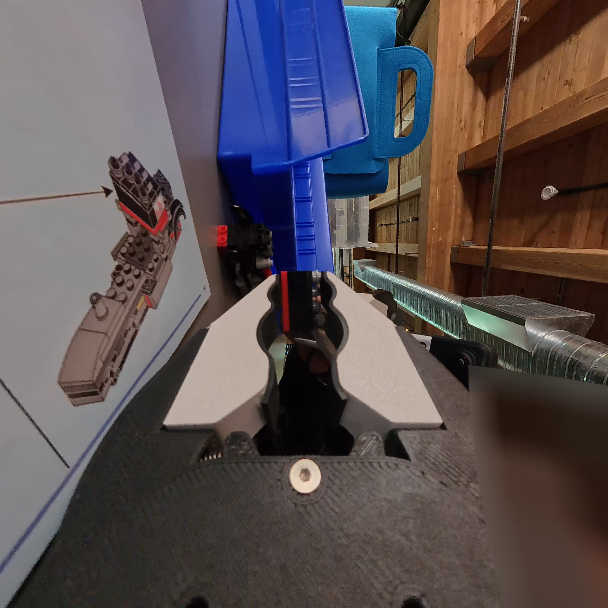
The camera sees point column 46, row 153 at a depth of 2 inches.
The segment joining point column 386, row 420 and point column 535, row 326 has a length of 92 inches.
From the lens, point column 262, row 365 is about 3 inches away.
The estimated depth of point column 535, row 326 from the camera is 70 inches.
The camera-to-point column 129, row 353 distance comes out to 3 inches.
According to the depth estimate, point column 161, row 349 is 4 inches from the camera.
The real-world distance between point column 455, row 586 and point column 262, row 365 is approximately 2 inches.
